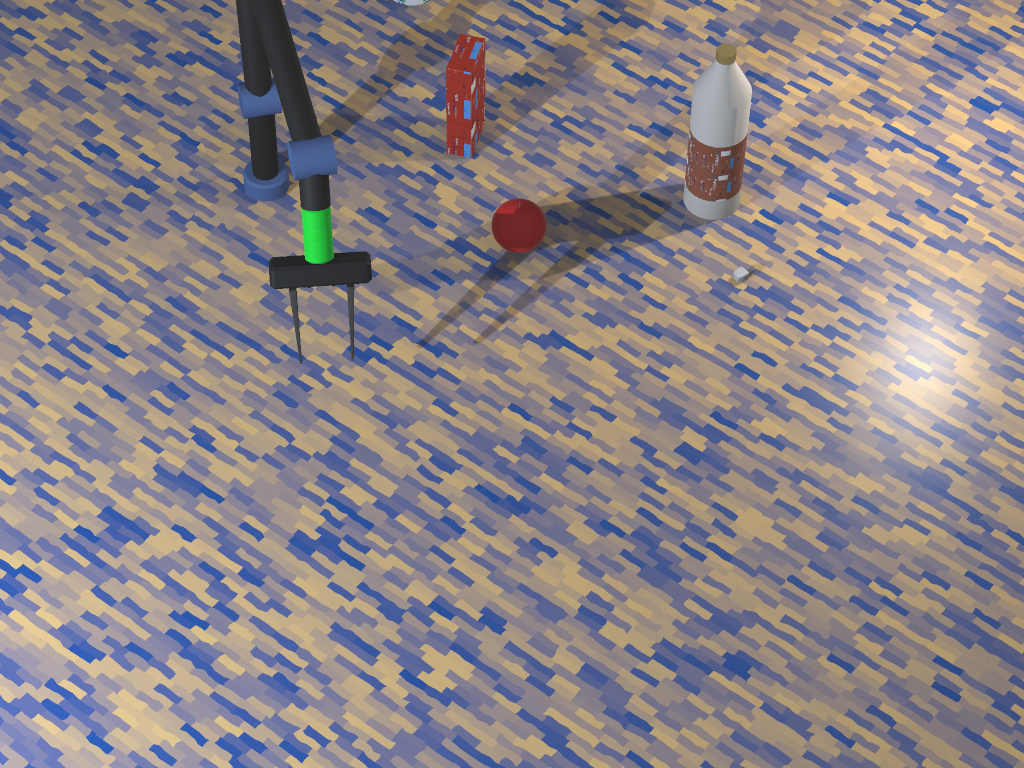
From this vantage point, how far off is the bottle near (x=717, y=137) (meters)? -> 3.97 metres
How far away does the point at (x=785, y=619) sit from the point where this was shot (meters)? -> 3.61 metres
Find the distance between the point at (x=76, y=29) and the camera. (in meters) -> 4.37 metres
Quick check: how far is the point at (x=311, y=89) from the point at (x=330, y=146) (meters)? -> 0.72 metres
